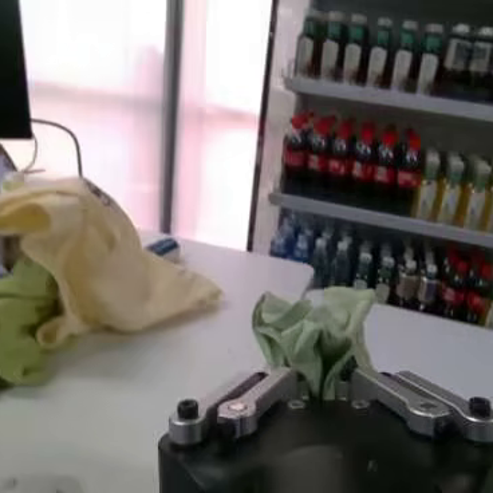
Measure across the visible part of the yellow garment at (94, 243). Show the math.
Actual span ≈ 17.5 cm
Opposite edges: (64, 178), (137, 332)
Apparent span = √((137 - 64)² + (332 - 178)²) = 170 px
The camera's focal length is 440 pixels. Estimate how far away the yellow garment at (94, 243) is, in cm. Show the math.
Distance from the camera = focal length · actual span / apparent span = 440 · 17.5 / 170 = 45.3 cm
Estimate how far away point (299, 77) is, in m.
1.338
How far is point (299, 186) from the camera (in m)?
1.439
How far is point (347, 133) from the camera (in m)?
1.375
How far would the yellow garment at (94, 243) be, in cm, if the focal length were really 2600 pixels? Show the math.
Distance from the camera = focal length · actual span / apparent span = 2600 · 17.5 / 170 = 267.6 cm
